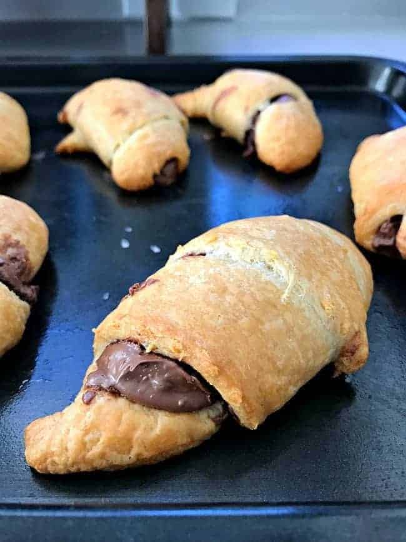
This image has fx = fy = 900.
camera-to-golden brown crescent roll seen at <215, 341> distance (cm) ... 23.9
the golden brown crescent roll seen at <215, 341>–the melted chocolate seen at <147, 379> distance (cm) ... 2.0
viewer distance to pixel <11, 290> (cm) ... 28.4
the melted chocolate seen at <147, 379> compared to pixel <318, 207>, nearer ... melted chocolate seen at <147, 379>
